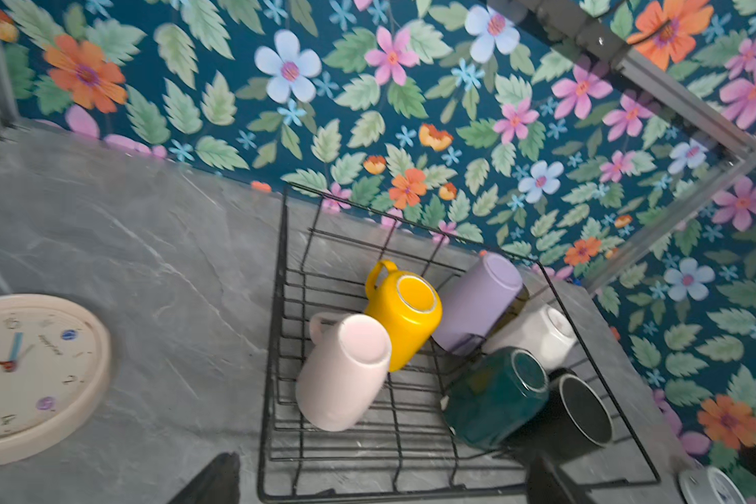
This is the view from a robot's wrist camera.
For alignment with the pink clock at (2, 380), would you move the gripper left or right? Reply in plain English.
For alignment with the pink clock at (2, 380), the direction of travel is left.

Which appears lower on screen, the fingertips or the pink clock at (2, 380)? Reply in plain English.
In the picture, the fingertips appear lower than the pink clock at (2, 380).

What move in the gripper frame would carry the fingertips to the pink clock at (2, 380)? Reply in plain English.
Measured from the fingertips in the gripper's frame, the pink clock at (2, 380) lies 0.295 m left, 0.100 m down and 0.147 m forward.

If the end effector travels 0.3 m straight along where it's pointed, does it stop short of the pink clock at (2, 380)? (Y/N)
N

